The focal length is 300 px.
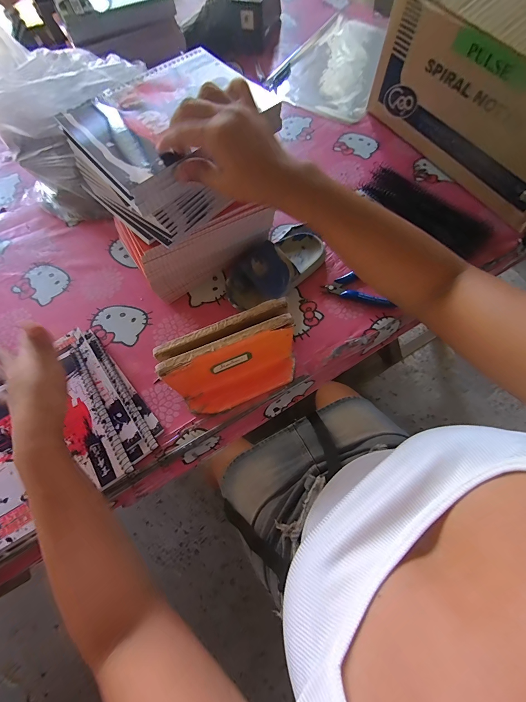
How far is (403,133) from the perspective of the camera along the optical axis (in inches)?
23.42

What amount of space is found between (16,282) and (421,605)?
645 mm

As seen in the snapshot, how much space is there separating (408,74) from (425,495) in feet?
2.268

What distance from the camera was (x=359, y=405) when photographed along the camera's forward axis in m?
0.664

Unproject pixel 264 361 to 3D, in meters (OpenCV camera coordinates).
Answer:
(0.002, 0.014, 0.382)

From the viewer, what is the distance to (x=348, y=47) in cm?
72.8

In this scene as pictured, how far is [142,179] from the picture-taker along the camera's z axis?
286 mm

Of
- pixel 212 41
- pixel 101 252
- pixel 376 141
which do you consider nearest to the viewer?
pixel 101 252

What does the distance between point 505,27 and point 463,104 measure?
0.733 ft

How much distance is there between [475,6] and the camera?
11.98 inches

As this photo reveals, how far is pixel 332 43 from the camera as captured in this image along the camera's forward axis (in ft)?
2.420

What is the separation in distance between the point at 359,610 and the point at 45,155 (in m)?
0.690

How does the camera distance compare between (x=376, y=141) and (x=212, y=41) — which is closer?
(x=376, y=141)

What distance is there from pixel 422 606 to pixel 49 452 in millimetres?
313

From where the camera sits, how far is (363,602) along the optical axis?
181 mm

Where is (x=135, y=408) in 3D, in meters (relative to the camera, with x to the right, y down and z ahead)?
(-0.170, 0.076, 0.397)

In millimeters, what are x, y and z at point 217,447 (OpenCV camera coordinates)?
(-67, 143, 443)

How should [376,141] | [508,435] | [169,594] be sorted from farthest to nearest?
1. [169,594]
2. [376,141]
3. [508,435]

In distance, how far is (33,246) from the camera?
520mm

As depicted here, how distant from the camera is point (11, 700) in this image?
0.930m

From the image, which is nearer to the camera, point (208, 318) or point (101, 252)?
point (208, 318)

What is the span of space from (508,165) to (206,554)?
4.331 feet

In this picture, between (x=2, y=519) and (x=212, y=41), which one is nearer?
(x=2, y=519)
